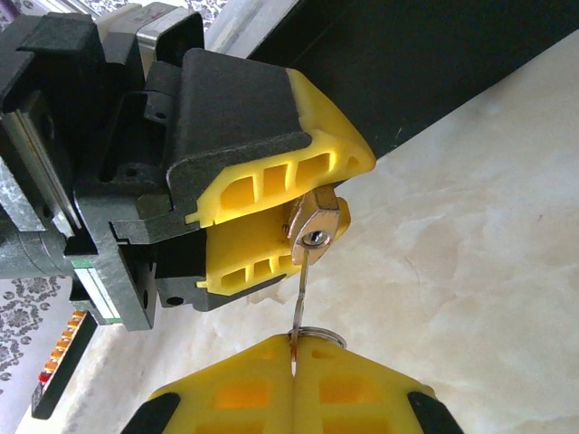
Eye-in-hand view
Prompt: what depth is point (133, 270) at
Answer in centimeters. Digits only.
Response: 10.3

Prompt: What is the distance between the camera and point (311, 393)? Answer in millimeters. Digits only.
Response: 64

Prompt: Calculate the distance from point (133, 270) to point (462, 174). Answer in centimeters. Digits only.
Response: 12.9

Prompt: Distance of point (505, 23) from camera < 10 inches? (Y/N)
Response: Y

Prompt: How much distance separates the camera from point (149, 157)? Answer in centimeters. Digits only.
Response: 9.1

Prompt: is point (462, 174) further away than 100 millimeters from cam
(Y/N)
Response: Y

